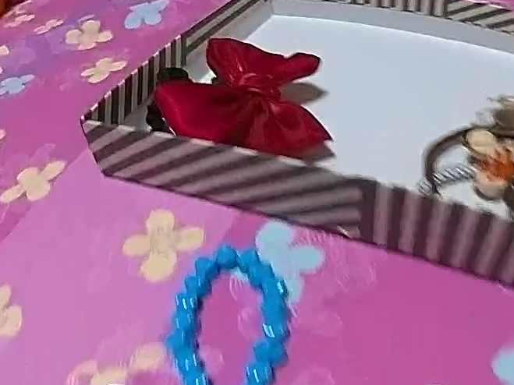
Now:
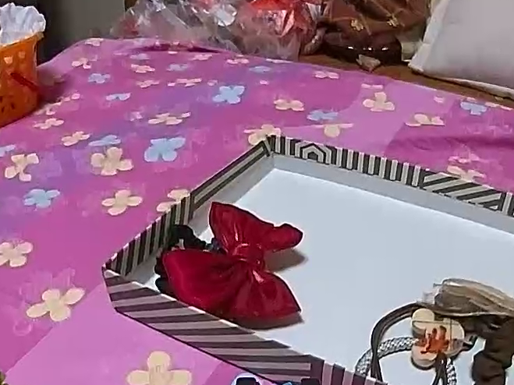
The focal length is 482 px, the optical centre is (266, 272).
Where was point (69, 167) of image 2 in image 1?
[42, 50]
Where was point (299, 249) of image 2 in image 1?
[317, 82]
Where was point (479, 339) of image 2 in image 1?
out of view
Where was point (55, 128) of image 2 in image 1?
[26, 22]
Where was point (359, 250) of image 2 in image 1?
[388, 81]
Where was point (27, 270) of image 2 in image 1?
[0, 156]
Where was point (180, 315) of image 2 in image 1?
[182, 155]
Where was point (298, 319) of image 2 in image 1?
[328, 153]
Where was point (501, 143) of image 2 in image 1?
out of view
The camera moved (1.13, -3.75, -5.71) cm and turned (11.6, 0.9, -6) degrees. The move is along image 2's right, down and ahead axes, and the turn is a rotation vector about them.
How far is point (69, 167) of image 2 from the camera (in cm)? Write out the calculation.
Match in image 1: (42, 50)
Lens distortion: too large to triangulate
Estimated depth ≈ 47.6 cm
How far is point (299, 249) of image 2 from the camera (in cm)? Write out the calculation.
Match in image 1: (317, 82)
Lens distortion: too large to triangulate
Estimated depth ≈ 36.2 cm
